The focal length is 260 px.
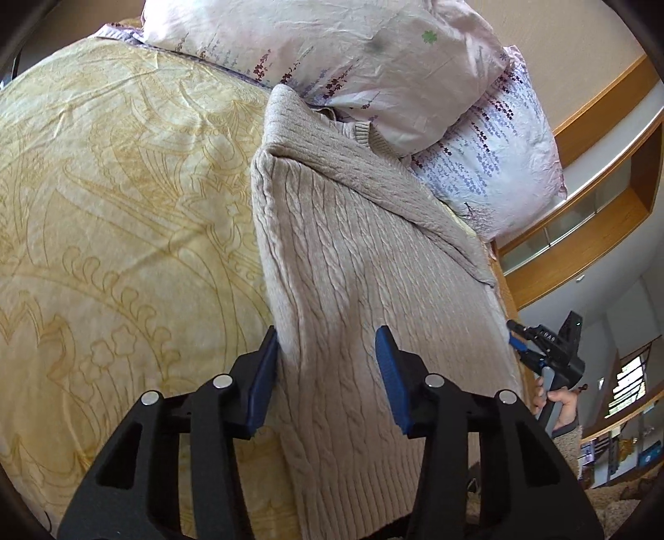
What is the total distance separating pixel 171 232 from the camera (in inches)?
4.34

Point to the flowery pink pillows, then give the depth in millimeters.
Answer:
[332, 54], 227 millimeters

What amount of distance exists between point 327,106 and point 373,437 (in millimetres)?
379

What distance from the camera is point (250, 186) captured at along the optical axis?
0.170 meters

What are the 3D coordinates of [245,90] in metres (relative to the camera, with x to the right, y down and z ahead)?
(-0.101, -0.214, 0.236)

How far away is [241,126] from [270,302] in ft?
0.570

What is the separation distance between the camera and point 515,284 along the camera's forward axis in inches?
59.07

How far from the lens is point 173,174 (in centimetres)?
12.6

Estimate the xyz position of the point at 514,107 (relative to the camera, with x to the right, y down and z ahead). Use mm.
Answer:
(378, -334, 339)

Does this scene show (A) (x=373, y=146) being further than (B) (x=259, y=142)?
Yes

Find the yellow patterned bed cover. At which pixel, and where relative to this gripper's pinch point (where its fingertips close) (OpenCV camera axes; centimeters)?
(124, 216), offset (-10.3, -6.2, -3.6)

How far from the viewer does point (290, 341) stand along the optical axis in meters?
0.112

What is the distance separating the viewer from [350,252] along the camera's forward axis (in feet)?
0.618

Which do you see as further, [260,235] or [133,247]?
[260,235]

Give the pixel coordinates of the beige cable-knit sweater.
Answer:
(365, 266)

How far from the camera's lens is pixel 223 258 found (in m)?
0.126

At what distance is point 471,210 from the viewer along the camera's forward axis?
0.519 meters

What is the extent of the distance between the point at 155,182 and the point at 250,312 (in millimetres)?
94

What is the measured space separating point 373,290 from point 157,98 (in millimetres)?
249

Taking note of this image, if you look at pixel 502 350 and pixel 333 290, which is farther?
pixel 502 350
